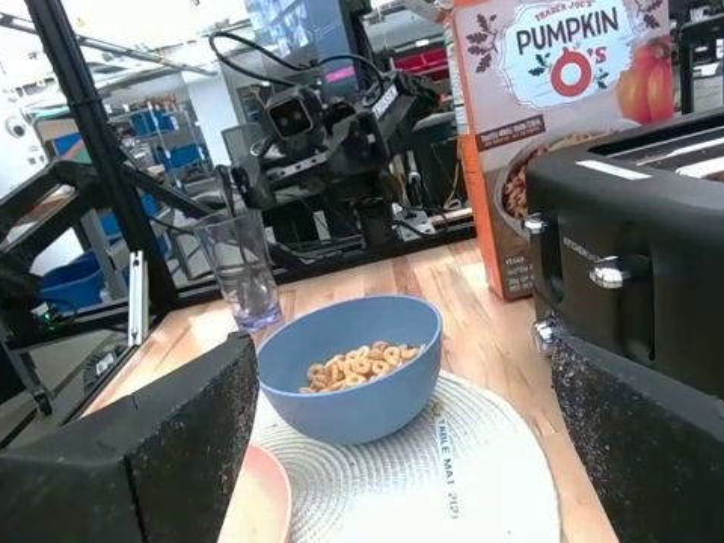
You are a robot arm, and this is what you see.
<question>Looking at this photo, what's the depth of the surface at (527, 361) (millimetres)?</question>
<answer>422</answer>
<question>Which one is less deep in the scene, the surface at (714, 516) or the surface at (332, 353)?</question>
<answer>surface at (714, 516)</answer>
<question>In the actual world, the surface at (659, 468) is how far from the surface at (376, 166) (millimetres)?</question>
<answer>544</answer>
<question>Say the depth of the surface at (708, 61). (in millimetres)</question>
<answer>3711</answer>
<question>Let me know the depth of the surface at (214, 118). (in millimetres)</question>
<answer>4584</answer>
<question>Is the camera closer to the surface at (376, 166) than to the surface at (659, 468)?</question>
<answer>nope</answer>
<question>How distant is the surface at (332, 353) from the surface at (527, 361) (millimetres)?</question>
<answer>170</answer>
